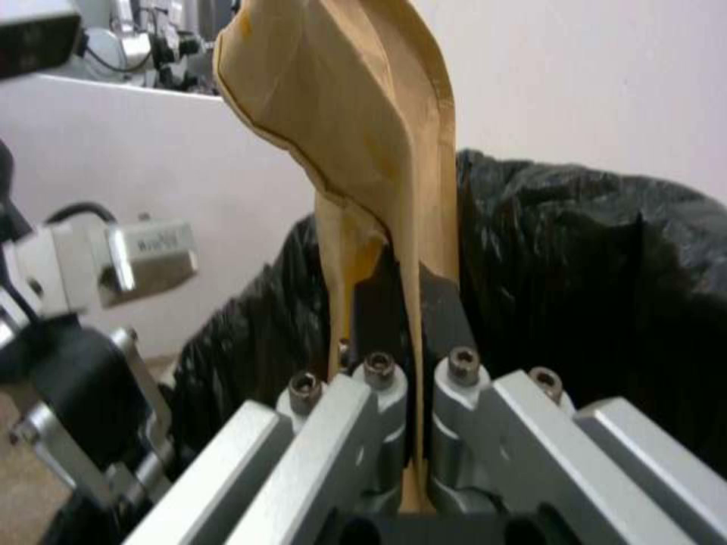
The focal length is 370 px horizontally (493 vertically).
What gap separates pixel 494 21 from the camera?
2.422 feet

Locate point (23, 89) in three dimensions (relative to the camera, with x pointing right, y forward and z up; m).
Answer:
(-0.515, 0.552, 0.208)

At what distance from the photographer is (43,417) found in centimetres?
13.0

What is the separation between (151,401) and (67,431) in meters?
0.03

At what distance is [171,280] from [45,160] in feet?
1.91

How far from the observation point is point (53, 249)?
152 mm

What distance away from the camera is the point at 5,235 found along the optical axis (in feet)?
0.48

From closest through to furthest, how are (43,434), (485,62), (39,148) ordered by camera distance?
(43,434) → (39,148) → (485,62)

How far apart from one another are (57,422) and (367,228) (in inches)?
4.92

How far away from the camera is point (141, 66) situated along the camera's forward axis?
916mm

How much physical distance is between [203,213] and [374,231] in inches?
26.28

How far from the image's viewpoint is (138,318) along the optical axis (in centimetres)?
72.4

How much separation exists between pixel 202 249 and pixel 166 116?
0.20m

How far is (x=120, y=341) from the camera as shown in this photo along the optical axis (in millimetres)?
152

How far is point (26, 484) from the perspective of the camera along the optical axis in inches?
21.76

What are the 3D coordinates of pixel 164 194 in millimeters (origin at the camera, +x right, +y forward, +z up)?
(-373, 682, 111)

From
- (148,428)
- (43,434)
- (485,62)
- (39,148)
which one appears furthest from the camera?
(485,62)

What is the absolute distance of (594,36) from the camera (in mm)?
572

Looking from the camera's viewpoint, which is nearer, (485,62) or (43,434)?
(43,434)

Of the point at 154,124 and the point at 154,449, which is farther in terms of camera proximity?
the point at 154,124

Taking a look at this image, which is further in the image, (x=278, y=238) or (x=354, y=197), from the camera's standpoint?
(x=278, y=238)

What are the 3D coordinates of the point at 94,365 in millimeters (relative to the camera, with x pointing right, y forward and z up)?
(-105, 141, -27)

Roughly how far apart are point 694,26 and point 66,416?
26.84 inches
